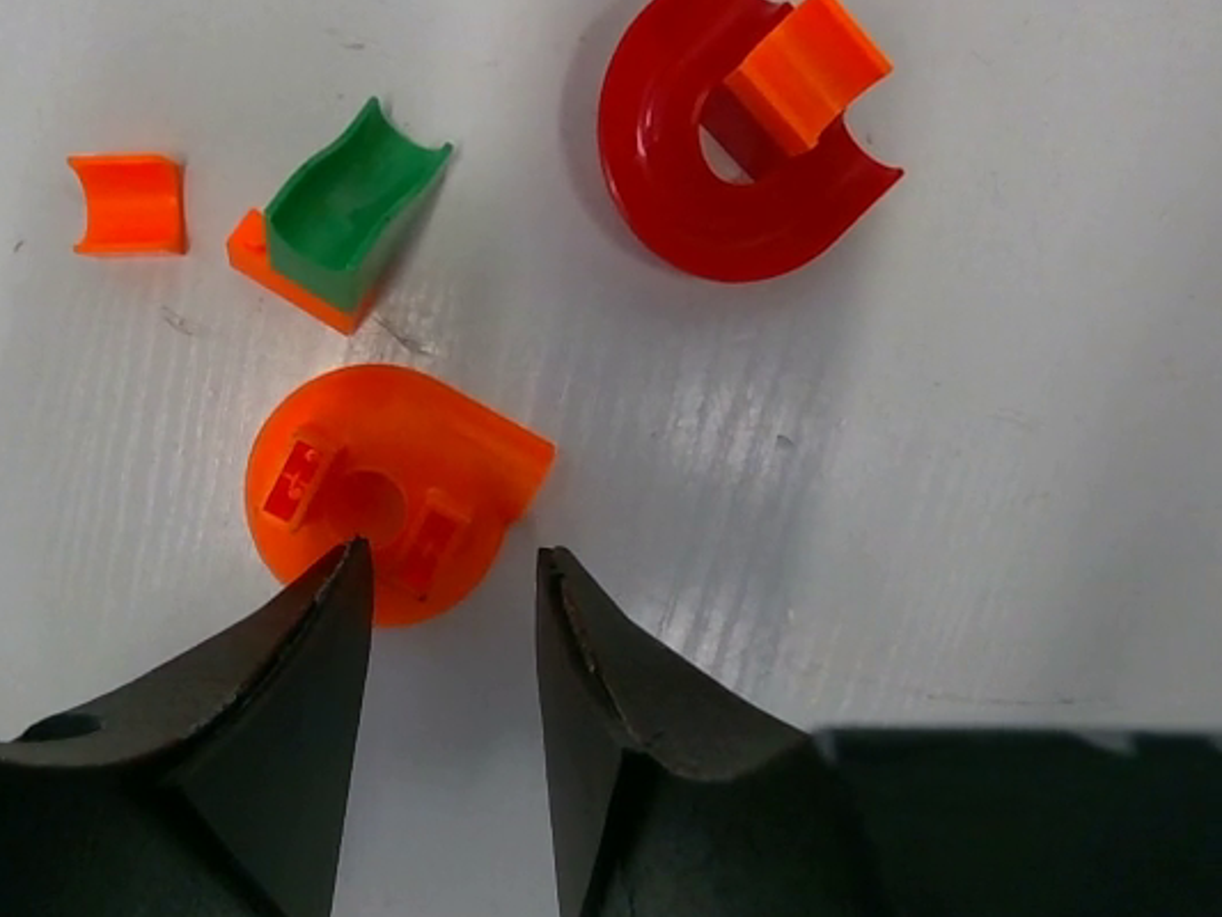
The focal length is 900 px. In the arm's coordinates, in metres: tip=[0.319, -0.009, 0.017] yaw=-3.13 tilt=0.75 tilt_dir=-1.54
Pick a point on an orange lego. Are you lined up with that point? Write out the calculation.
Orange lego: at (381, 455)
Where the gripper would land if lowered straight down: (452, 564)
Error right in the picture ≈ -0.012 m
Error up in the picture ≈ 0.018 m
Picture right, in the arm's axes = (cos(yaw), sin(yaw)) = (cos(-3.13), sin(-3.13)) = (-1.000, -0.012)
Picture up, in the arm's axes = (-sin(yaw), cos(yaw)) = (0.012, -1.000)
Move = error right × picture right + error up × picture up = -0.012 × (-1.000, -0.012) + 0.018 × (0.012, -1.000) = (0.012, -0.018) m
New position = tip + move = (0.319, -0.009) + (0.012, -0.018) = (0.331, -0.027) m
Length of the move = √(0.012² + (-0.018)²) = 0.022 m
Lined up (within 0.02 m)? 0.022 ≥ 0.02, so no
